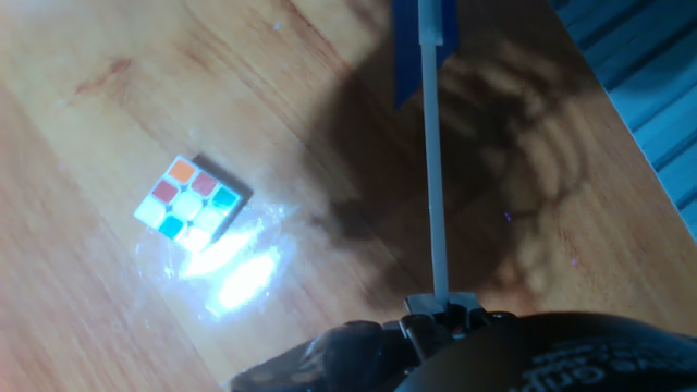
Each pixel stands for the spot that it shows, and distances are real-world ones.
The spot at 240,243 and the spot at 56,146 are 16.7 cm apart.
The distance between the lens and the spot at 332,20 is 43.7 cm.
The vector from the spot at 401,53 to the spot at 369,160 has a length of 10.1 cm.
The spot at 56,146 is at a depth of 40.3 cm.
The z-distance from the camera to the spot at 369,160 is 44.0 cm.
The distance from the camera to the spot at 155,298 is 41.2 cm.
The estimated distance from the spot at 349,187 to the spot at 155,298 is 18.7 cm.
